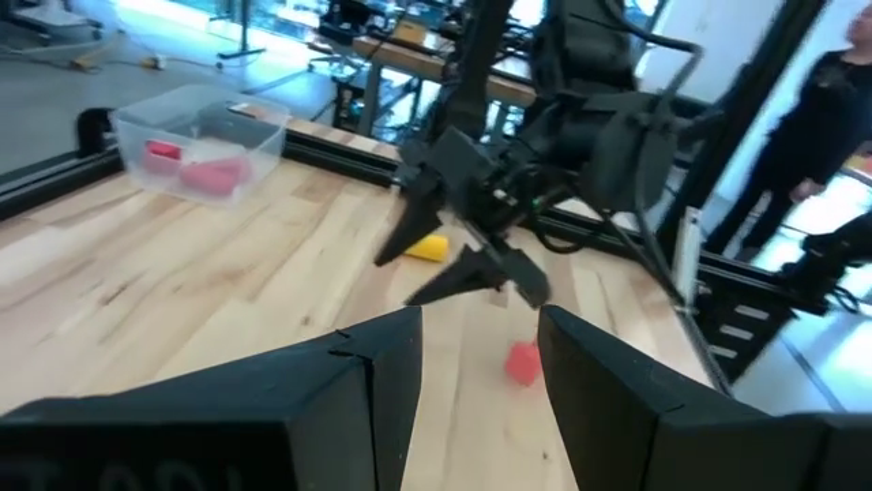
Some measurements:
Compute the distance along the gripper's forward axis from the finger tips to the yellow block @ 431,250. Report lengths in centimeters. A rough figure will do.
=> 40 cm
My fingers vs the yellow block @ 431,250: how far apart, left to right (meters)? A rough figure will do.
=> 0.02 m left
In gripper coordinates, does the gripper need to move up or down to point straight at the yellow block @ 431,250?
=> down
